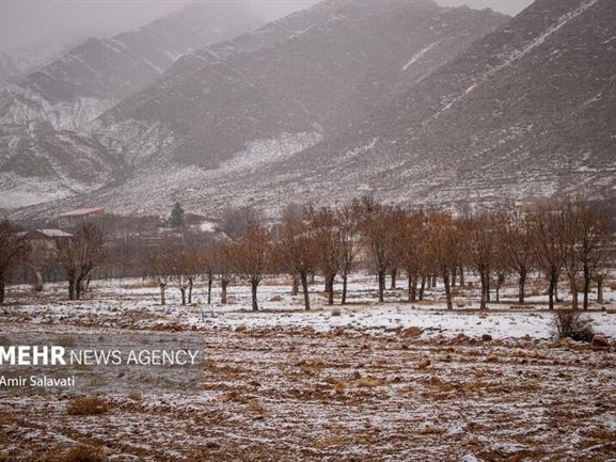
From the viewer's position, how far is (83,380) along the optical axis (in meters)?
17.0

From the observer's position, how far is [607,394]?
45.7 feet

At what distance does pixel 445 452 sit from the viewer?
33.3 feet

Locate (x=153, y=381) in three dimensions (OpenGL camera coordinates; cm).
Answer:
(-462, -450, -1679)

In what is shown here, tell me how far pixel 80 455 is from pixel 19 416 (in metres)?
4.03

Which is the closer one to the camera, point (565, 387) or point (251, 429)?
point (251, 429)

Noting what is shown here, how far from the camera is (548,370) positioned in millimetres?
17211

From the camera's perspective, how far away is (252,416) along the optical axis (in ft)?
41.6

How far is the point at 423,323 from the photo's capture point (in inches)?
1180

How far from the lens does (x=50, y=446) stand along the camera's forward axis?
10.6 meters

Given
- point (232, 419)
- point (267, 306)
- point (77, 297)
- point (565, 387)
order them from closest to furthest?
point (232, 419), point (565, 387), point (267, 306), point (77, 297)

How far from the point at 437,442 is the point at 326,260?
38086 mm

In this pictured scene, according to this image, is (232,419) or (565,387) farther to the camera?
(565,387)

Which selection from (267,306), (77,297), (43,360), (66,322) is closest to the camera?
(43,360)

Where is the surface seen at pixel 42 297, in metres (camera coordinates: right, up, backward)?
(-31.56, -7.87, -66.78)

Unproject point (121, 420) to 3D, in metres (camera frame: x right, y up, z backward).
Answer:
(-4.13, -4.21, -12.44)

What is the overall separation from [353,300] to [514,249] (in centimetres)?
1498

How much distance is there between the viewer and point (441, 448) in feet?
34.1

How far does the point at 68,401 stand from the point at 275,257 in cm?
3962

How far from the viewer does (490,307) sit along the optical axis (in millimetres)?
41735

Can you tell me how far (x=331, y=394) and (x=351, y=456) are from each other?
4745 mm

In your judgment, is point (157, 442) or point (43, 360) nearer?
point (157, 442)

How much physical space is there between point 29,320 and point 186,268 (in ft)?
65.5
